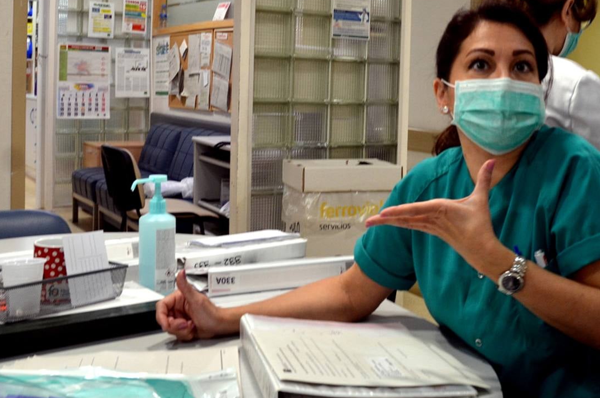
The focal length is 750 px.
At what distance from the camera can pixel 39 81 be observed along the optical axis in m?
7.82

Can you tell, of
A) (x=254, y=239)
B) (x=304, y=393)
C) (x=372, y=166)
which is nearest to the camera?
(x=304, y=393)

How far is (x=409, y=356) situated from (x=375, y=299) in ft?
0.91

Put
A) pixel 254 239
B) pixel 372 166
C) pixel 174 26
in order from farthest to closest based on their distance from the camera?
pixel 174 26 → pixel 372 166 → pixel 254 239

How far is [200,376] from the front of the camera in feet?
3.83

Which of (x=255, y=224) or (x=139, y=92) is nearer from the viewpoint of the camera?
(x=255, y=224)

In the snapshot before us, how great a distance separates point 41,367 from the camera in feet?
4.19

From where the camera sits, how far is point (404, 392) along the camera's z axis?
1108mm

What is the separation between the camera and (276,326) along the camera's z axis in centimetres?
135

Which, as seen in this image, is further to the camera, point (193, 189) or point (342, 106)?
point (193, 189)

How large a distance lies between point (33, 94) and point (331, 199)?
702cm

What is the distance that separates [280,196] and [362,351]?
2.54m

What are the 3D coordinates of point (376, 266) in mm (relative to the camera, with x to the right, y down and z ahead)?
(154, 137, 1506)

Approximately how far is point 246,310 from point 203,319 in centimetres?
9

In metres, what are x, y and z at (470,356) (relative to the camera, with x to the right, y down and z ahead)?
(0.30, 0.28, 1.31)

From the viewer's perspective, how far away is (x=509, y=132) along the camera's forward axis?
133 cm

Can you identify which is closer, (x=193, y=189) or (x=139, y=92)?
(x=193, y=189)

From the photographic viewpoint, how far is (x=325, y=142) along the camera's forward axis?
3885 millimetres

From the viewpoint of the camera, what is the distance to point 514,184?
1291 mm

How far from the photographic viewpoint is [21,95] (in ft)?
12.4

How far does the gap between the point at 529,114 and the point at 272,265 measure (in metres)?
0.71

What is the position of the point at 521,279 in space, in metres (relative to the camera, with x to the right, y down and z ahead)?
(0.34, 0.12, 1.14)

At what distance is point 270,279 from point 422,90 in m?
5.46
